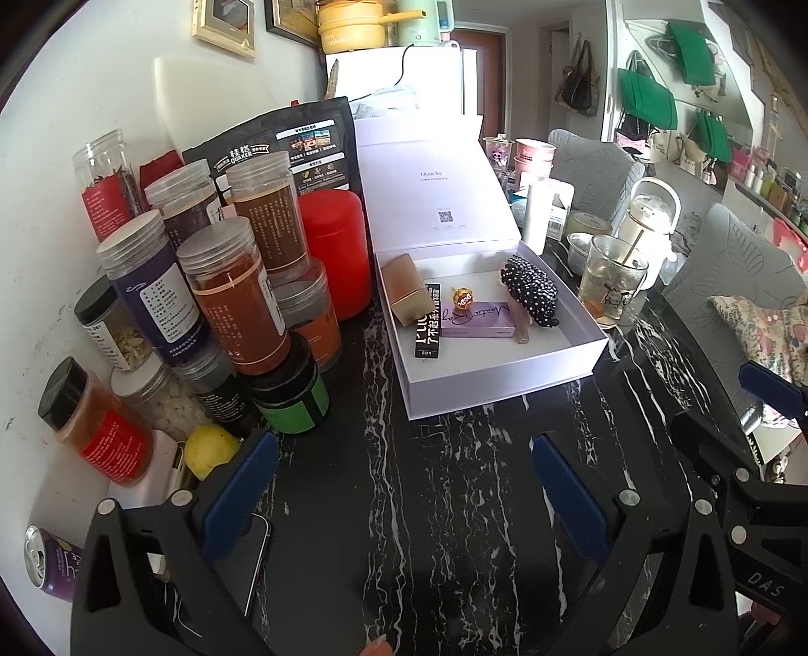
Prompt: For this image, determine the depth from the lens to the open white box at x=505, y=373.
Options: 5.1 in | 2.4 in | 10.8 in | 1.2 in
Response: 10.8 in

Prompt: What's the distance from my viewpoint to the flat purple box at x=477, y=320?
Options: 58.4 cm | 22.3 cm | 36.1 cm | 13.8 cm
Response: 36.1 cm

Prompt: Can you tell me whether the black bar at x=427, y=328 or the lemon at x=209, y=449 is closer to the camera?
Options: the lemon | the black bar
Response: the lemon

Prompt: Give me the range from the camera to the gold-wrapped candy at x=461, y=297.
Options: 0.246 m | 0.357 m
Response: 0.357 m

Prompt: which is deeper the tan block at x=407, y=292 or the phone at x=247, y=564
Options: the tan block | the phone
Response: the tan block

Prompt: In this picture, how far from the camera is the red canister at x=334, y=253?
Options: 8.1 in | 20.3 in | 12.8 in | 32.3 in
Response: 12.8 in

